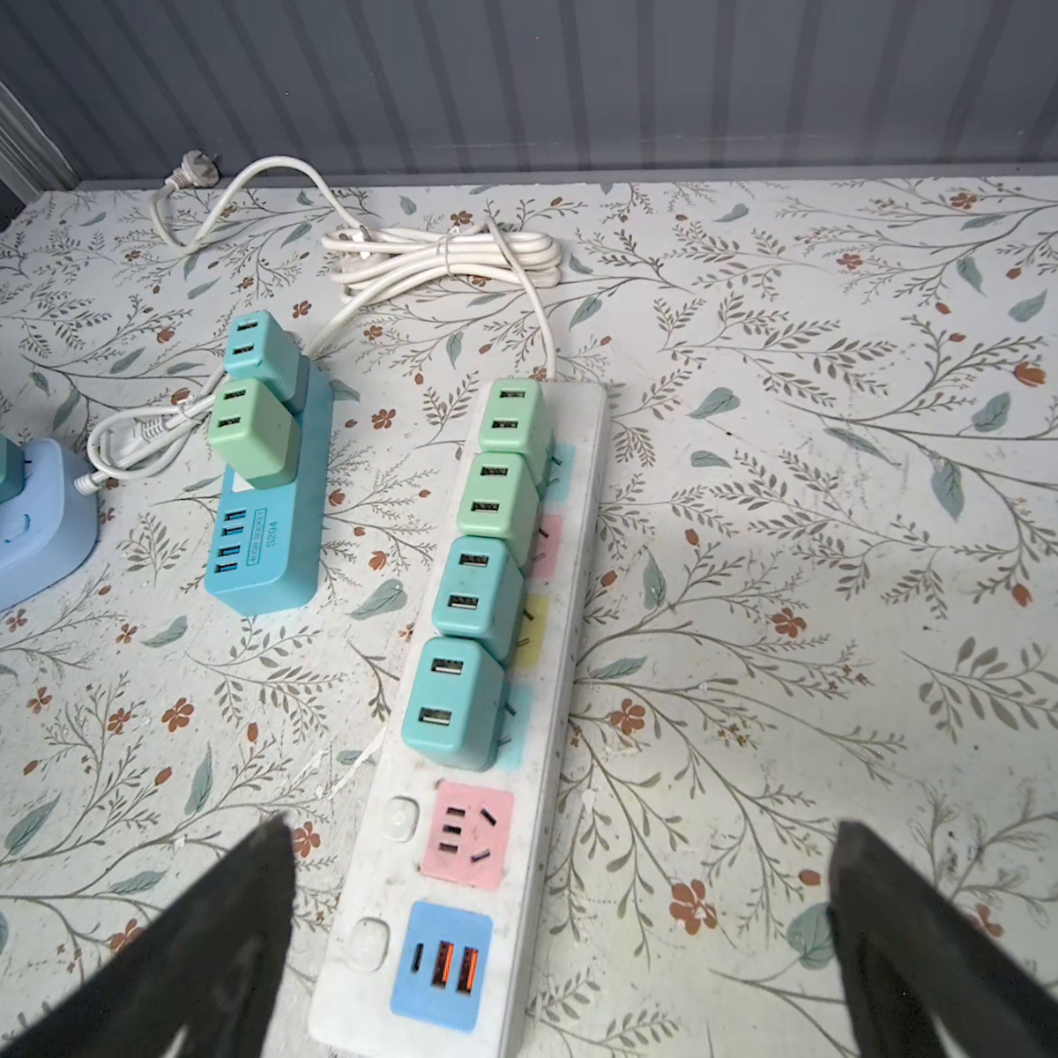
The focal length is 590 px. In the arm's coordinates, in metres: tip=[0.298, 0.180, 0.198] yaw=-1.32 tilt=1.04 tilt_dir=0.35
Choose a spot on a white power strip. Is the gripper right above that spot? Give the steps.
White power strip: pixel (355, 1023)
Where the gripper would land: (628, 893)
Offset right in the picture ≈ -0.102 m
Offset up in the picture ≈ -0.039 m
Picture right, in the arm's axes = (cos(yaw), sin(yaw)) = (cos(-1.32), sin(-1.32)) = (0.248, -0.969)
Picture up, in the arm's axes = (-sin(yaw), cos(yaw)) = (0.969, 0.248)
Move = offset right · picture right + offset up · picture up = -0.102 · (0.248, -0.969) + (-0.039) · (0.969, 0.248) = (-0.063, 0.089) m
Target = tip + move = (0.298, 0.180) + (-0.063, 0.089) = (0.235, 0.269) m
Length of the move = √((-0.063)² + 0.089²) = 0.109 m
Lined up (within 0.02 m)? 0.109 ≥ 0.02, so no
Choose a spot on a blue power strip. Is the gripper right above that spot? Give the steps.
Blue power strip: pixel (267, 534)
Where the gripper would land: (628, 893)
Offset right in the picture ≈ -0.188 m
Offset up in the picture ≈ 0.163 m
Picture right, in the arm's axes = (cos(yaw), sin(yaw)) = (cos(-1.32), sin(-1.32)) = (0.248, -0.969)
Picture up, in the arm's axes = (-sin(yaw), cos(yaw)) = (0.969, 0.248)
Move = offset right · picture right + offset up · picture up = -0.188 · (0.248, -0.969) + 0.163 · (0.969, 0.248) = (0.111, 0.223) m
Target = tip + move = (0.298, 0.180) + (0.111, 0.223) = (0.409, 0.403) m
Length of the move = √(0.111² + 0.223²) = 0.249 m
Lined up (within 0.02 m)? 0.249 ≥ 0.02, so no
